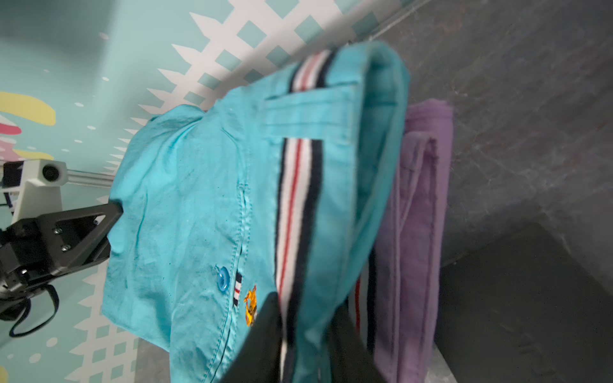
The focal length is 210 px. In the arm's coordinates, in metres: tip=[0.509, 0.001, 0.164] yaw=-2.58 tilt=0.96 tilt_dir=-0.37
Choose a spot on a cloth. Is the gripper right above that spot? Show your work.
Cloth: pixel (298, 140)
Going straight down, the gripper lands at: (404, 277)
Gap right in the picture ≈ 0.019 m, after correcting for the viewing angle (in raw pixels, the point is left of the landing spot)
Gap up in the picture ≈ 0.061 m
Picture right, in the arm's axes = (cos(yaw), sin(yaw)) = (cos(-2.58), sin(-2.58)) = (-0.846, -0.533)
Picture up, in the arm's axes = (-sin(yaw), cos(yaw)) = (0.533, -0.846)
Move = gap right * picture right + gap up * picture up = 0.019 * (-0.846, -0.533) + 0.061 * (0.533, -0.846) = (0.016, -0.062) m
Goal = tip + move = (0.509, 0.001) + (0.016, -0.062) = (0.525, -0.061) m
Distance to move = sqrt(0.016^2 + (-0.062)^2) = 0.064 m
Lined up (within 0.02 m)? 0.064 >= 0.02, so no
